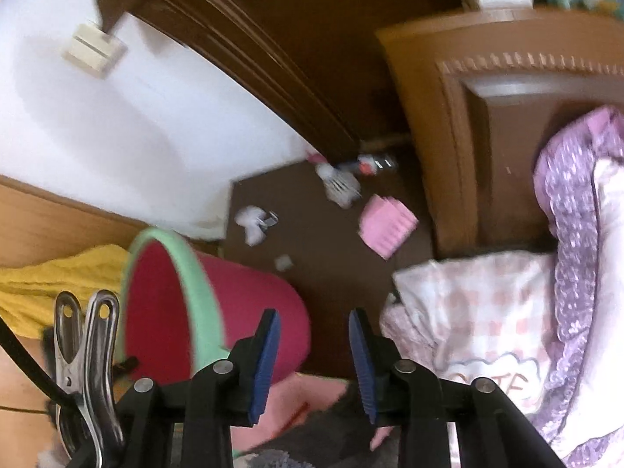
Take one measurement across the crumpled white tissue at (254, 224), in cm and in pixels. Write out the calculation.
Real size ≈ 8.3 cm
Edges: (245, 206), (262, 241)
Apparent size = √((262 − 245)² + (241 − 206)²) = 39 px
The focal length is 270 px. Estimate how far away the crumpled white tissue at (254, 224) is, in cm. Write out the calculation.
Depth = focal length × real size / apparent size = 270 × 8.3 / 39 = 57.5 cm
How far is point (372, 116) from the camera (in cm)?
35.9
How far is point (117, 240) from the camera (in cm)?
86.0
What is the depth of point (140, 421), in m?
0.050
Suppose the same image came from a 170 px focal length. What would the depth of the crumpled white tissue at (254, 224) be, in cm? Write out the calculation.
Depth = focal length × real size / apparent size = 170 × 8.3 / 39 = 36.2 cm
